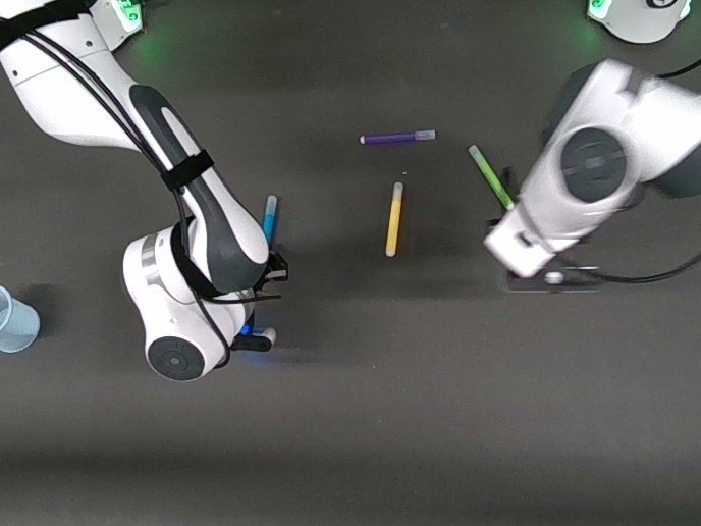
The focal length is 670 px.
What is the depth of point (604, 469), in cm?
97.1
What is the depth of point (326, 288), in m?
1.089
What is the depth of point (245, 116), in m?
1.209
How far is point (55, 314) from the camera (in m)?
1.088
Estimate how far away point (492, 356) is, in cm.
103.8
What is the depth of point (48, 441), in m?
1.015
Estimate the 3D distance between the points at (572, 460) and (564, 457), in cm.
1.1
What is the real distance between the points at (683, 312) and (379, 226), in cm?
49.9
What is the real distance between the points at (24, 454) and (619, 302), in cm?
94.9
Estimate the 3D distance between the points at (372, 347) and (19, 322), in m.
0.562
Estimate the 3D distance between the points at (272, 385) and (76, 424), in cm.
30.4
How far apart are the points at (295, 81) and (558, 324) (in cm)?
62.8
